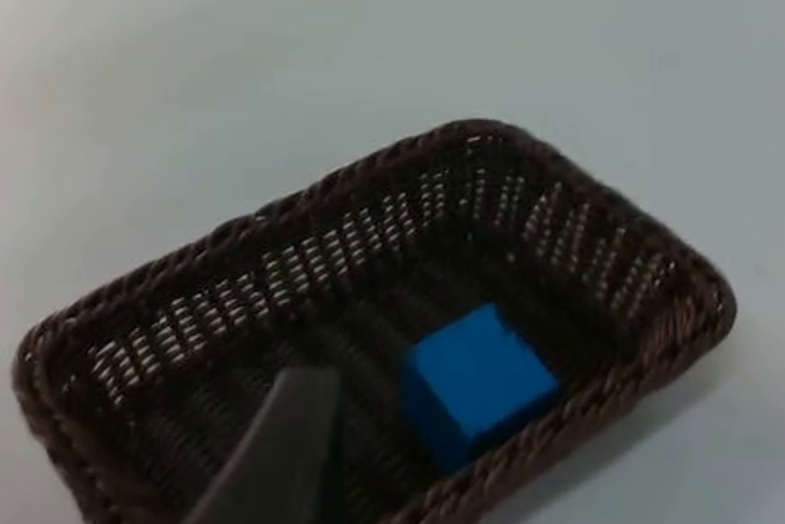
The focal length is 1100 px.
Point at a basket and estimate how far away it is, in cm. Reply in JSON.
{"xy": [140, 383], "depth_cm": 53.1}
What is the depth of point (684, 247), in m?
0.525
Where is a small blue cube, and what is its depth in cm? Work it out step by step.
Location: (475, 383)
Opposite edges: (412, 424), (528, 347)
Apparent size = √((528 − 412)² + (424 − 347)²) = 139 px
Physical size ≈ 6.4 cm
Distance = focal length × physical size / apparent size = 1100 × 6.4 / 139 = 50.6 cm
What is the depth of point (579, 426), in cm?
44.8
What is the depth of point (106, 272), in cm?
61.1
